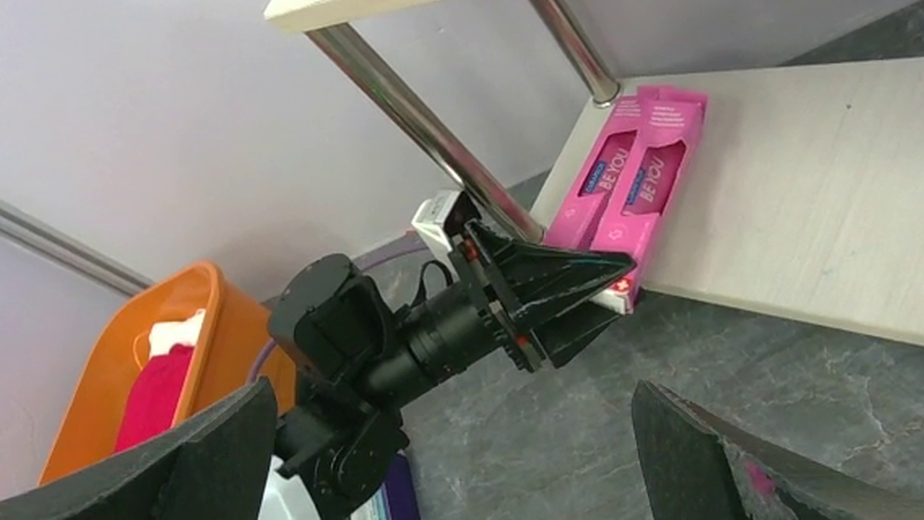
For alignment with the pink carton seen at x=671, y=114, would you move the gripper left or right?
right
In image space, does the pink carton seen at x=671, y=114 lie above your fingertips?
yes
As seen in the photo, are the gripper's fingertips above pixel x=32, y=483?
yes
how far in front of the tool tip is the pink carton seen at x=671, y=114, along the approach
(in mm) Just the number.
353
